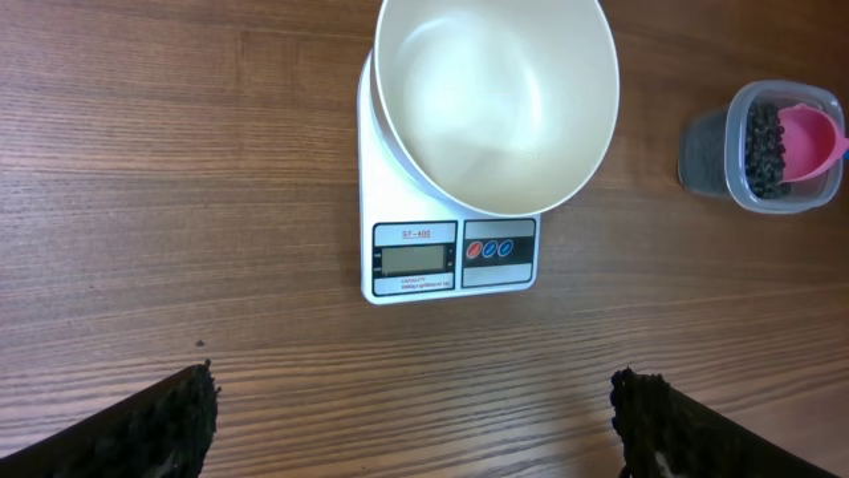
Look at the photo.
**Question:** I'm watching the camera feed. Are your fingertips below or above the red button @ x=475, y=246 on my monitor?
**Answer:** The fingertips appear below the red button @ x=475, y=246 in the picture.

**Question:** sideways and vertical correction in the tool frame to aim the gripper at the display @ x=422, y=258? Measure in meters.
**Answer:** To line the gripper up with the display @ x=422, y=258 in its own frame, it should move 0.003 m left and 0.084 m down.

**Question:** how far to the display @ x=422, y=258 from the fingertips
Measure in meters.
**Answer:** Something like 0.233 m.

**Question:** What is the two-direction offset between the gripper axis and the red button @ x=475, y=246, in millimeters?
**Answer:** Move the gripper 39 mm right and 83 mm down.

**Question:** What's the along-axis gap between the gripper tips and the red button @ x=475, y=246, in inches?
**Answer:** 9.2 in or so.

